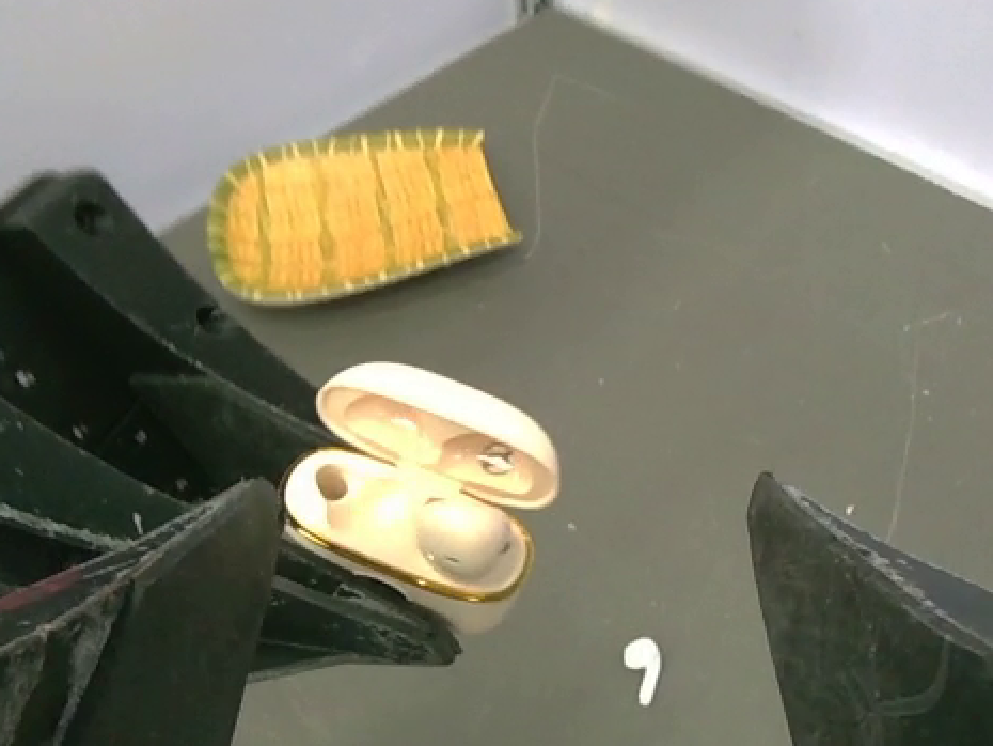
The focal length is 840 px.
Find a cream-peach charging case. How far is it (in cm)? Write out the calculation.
Position in the image: (443, 447)
Opposite edges: (376, 577), (470, 388)
Span in pixels = sqrt((470 - 376)**2 + (577 - 388)**2) = 211 px
Physical span ~ 4.2 cm
Distance = focal length * physical span / span in pixels = 840 * 4.2 / 211 = 16.7 cm
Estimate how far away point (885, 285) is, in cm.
58.8
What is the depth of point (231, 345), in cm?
18.7
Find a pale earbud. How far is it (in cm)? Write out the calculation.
Position in the image: (462, 533)
Opposite edges: (417, 539), (511, 539)
Span in pixels = 511 - 417 = 94 px
Physical span ~ 1.8 cm
Distance = focal length * physical span / span in pixels = 840 * 1.8 / 94 = 16.1 cm
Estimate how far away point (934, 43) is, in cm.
62.1
